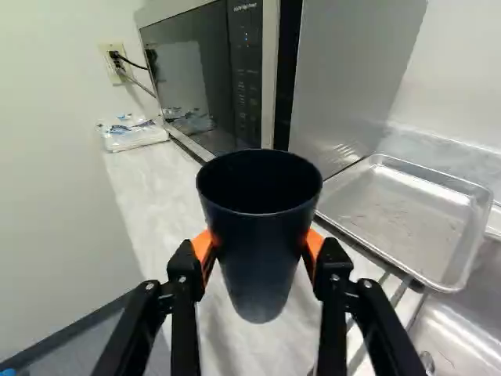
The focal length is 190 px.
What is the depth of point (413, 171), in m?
0.439
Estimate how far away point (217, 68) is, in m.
0.257
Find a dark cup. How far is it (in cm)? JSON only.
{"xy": [258, 193], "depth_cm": 18.5}
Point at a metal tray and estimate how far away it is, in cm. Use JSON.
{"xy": [415, 215], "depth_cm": 33.4}
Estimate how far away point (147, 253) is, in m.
0.288
